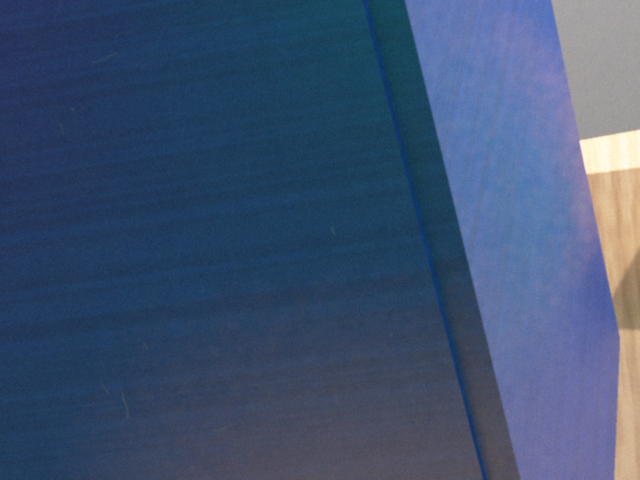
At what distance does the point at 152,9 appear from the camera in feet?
1.223

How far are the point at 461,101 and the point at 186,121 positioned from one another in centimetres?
6.4

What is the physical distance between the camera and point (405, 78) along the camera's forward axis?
375 millimetres

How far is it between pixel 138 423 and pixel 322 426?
4.1 cm

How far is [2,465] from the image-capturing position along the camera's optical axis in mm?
435

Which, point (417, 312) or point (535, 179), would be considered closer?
point (417, 312)

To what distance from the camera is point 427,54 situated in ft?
1.252

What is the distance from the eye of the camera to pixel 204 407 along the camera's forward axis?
41.8 cm

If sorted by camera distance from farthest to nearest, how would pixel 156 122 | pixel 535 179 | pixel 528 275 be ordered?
pixel 535 179 → pixel 528 275 → pixel 156 122

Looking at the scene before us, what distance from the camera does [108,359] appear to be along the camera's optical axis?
41.6cm

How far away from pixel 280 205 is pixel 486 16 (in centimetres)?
9.8

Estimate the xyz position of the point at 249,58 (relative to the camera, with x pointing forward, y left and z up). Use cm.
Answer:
(37.5, 1.4, 3.5)

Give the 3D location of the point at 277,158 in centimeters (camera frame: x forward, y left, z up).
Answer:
(38.5, 0.9, 1.6)

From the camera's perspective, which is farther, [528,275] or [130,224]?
[528,275]

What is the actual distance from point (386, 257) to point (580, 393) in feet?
0.511

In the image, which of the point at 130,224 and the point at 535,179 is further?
the point at 535,179

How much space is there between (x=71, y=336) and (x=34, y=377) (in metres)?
0.015

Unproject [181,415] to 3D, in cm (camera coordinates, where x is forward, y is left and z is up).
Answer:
(42.0, 3.0, -3.8)

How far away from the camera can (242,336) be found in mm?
407

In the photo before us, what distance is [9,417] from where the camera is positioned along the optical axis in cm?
42.8

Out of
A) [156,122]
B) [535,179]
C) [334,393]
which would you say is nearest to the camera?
[156,122]

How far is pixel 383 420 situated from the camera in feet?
1.352

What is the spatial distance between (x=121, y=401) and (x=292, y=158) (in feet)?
0.242
